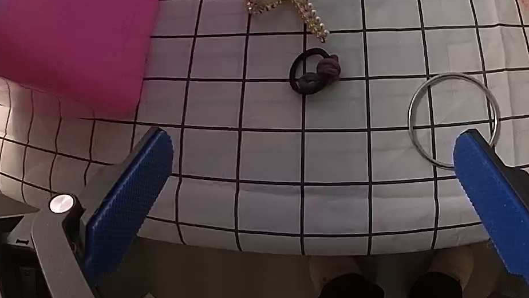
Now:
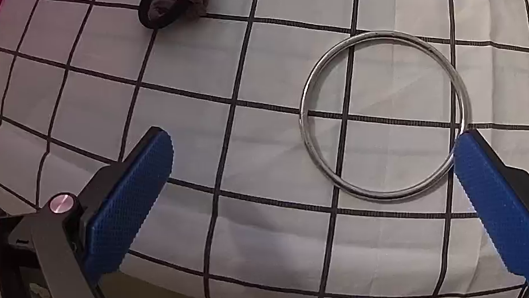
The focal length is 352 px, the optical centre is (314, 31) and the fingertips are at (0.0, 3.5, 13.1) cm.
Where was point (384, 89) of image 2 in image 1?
[450, 106]
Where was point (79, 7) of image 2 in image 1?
[232, 84]
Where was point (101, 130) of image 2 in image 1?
[282, 166]
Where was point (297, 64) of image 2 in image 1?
[400, 101]
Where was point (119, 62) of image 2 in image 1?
[283, 119]
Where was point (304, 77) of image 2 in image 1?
[407, 107]
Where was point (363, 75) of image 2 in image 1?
[438, 101]
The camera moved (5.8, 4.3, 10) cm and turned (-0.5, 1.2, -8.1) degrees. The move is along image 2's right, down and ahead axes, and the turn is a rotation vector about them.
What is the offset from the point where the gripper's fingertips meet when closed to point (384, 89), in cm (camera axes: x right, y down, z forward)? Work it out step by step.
Match in image 1: (450, 106)
Lens distortion: too large to triangulate
Depth ≈ 14.6 cm
Right of the camera = (x - centre x) * depth / focal length = (384 - 314) * 14.6 / 352 = 2.9 cm
Down from the camera = (y - centre y) * depth / focal length = (89 - 31) * 14.6 / 352 = 2.4 cm
Offset = (right, down, depth) - fingertips = (2.9, 2.4, 14.6) - (0.0, 3.5, 13.1) = (2.9, -1.1, 1.5) cm
Between the fingers? no
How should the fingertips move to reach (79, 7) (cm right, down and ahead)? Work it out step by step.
Match in image 1: (232, 84)
Lens distortion: too large to triangulate
Depth ≈ 16.5 cm
Right of the camera ≈ -13.2 cm
Down from the camera ≈ -1.4 cm
Offset = (right, down, depth) - fingertips = (-13.2, -1.4, 16.5) - (0.0, 3.5, 13.1) = (-13.2, -4.9, 3.4) cm
Between the fingers? no
